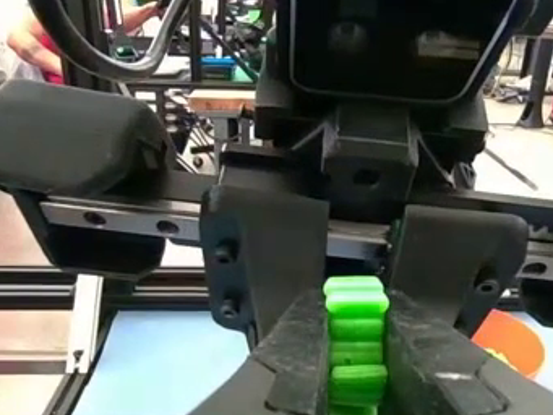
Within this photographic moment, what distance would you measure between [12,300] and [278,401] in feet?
2.09

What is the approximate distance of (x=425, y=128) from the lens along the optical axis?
0.14 meters

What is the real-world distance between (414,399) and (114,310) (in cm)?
57.3

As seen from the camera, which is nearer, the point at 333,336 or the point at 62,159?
the point at 333,336

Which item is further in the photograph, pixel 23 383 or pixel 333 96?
pixel 23 383

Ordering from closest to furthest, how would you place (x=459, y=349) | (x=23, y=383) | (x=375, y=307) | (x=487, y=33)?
(x=459, y=349), (x=375, y=307), (x=487, y=33), (x=23, y=383)

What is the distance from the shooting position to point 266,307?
13.0cm

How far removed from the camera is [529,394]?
63mm

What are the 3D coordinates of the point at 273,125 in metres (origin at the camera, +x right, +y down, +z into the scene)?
(-0.001, -0.022, 0.147)

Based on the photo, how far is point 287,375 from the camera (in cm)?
7.0

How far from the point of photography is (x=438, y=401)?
0.222 ft

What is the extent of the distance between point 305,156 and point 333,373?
0.214ft

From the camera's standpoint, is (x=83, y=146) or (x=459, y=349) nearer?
(x=459, y=349)

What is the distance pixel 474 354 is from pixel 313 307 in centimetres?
3.1

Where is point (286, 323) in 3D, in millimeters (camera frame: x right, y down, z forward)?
(2, 20, 88)

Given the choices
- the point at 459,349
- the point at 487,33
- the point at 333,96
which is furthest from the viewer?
the point at 333,96

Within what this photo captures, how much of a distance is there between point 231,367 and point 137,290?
171 millimetres

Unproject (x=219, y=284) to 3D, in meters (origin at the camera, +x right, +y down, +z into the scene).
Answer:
(-0.015, 0.020, 0.139)

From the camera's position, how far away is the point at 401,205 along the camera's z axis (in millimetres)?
140

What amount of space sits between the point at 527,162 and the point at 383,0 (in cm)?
411.0

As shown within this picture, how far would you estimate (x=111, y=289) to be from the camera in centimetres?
59.9

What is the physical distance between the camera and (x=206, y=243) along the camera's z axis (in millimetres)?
131

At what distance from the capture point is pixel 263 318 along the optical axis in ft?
0.43
